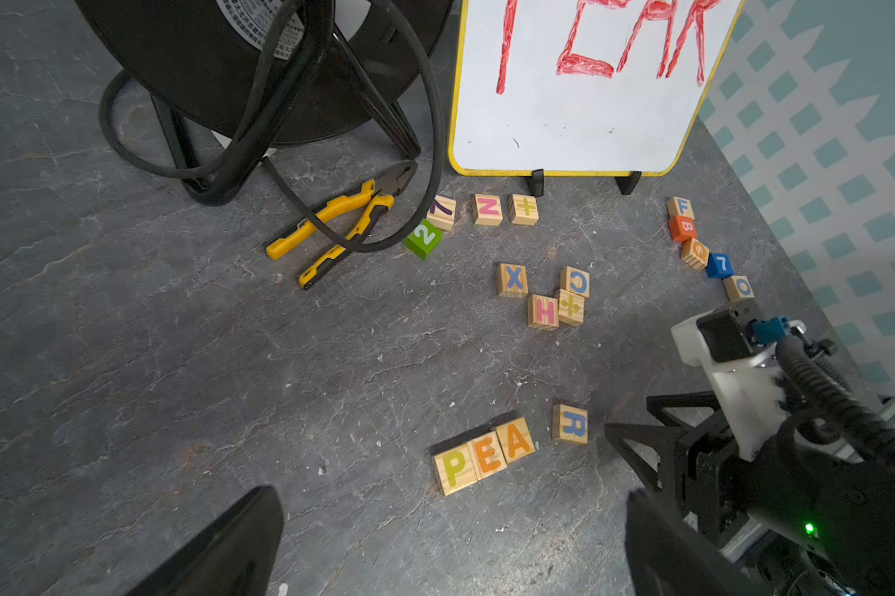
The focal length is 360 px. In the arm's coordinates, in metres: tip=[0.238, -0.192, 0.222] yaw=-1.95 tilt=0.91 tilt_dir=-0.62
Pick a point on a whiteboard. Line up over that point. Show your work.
Whiteboard: pixel (577, 122)
Spot straight below the gripper: (372, 485)
Error right in the picture ≈ 0.193 m
Error up in the picture ≈ 0.350 m
Picture right, in the arm's axes = (cos(yaw), sin(yaw)) = (cos(-1.95), sin(-1.95)) = (-0.370, -0.929)
Picture up, in the arm's axes = (-sin(yaw), cos(yaw)) = (0.929, -0.370)
Move = error right · picture right + error up · picture up = 0.193 · (-0.370, -0.929) + 0.350 · (0.929, -0.370) = (0.254, -0.309) m
New position = tip + move = (0.238, -0.192) + (0.254, -0.309) = (0.492, -0.501) m
Distance to move = √(0.254² + (-0.309)²) = 0.400 m
Lined up already (within 0.02 m)? 0.400 ≥ 0.02, so no
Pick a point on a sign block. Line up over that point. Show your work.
Sign block: pixel (514, 433)
Spot straight below the gripper: (372, 485)
Error right in the picture ≈ 0.118 m
Error up in the picture ≈ 0.038 m
Picture right, in the arm's axes = (cos(yaw), sin(yaw)) = (cos(-1.95), sin(-1.95)) = (-0.370, -0.929)
Picture up, in the arm's axes = (-sin(yaw), cos(yaw)) = (0.929, -0.370)
Move = error right · picture right + error up · picture up = 0.118 · (-0.370, -0.929) + 0.038 · (0.929, -0.370) = (-0.008, -0.124) m
New position = tip + move = (0.238, -0.192) + (-0.008, -0.124) = (0.230, -0.316) m
Distance to move = √((-0.008)² + (-0.124)²) = 0.124 m
Lined up already (within 0.02 m)? 0.124 ≥ 0.02, so no
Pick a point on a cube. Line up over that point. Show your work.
Cube: pixel (422, 241)
Spot straight below the gripper: (372, 485)
Error right in the picture ≈ 0.030 m
Error up in the picture ≈ 0.207 m
Picture right, in the arm's axes = (cos(yaw), sin(yaw)) = (cos(-1.95), sin(-1.95)) = (-0.370, -0.929)
Picture up, in the arm's axes = (-sin(yaw), cos(yaw)) = (0.929, -0.370)
Move = error right · picture right + error up · picture up = 0.030 · (-0.370, -0.929) + 0.207 · (0.929, -0.370) = (0.181, -0.104) m
New position = tip + move = (0.238, -0.192) + (0.181, -0.104) = (0.419, -0.296) m
Distance to move = √(0.181² + (-0.104)²) = 0.209 m
Lined up already (within 0.02 m)? 0.209 ≥ 0.02, so no
